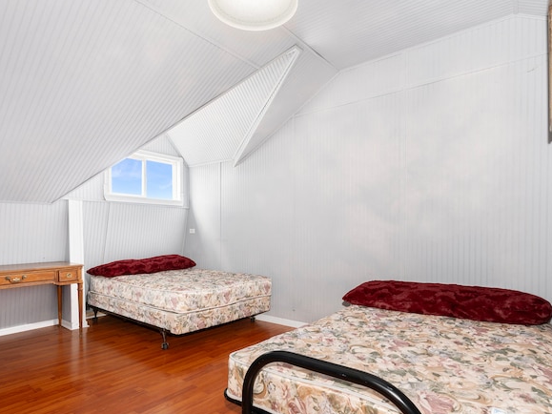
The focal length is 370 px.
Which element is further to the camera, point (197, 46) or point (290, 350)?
point (197, 46)

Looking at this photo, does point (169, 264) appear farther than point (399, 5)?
Yes

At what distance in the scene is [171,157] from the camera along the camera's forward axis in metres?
5.49

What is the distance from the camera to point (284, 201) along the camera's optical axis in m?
4.51

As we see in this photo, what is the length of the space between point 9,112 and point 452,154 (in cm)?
374

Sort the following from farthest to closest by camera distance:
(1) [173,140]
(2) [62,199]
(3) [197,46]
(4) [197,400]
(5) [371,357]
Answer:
(1) [173,140], (2) [62,199], (3) [197,46], (4) [197,400], (5) [371,357]

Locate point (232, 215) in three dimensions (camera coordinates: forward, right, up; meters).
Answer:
(5.06, -0.60, -0.11)

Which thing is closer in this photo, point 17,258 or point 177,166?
point 17,258

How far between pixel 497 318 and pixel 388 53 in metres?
2.62

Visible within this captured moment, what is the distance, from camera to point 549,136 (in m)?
2.92

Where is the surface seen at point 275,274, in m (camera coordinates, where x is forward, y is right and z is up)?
(4.56, -0.01, -0.83)

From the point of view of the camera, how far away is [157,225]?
5.32 meters

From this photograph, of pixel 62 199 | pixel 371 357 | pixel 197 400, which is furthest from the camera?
pixel 62 199

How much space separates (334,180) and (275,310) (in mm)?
1754

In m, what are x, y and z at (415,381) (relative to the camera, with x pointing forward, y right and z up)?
(1.66, 0.62, -0.77)

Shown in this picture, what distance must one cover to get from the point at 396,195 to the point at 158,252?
11.4 ft

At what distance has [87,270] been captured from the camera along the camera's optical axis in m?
4.58

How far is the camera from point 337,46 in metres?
3.60

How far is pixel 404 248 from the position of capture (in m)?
3.59

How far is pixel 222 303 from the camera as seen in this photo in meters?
3.88

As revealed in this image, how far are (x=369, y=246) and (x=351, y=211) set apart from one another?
415 mm

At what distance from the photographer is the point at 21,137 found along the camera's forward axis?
315 cm

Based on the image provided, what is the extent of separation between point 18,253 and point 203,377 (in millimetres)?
2704
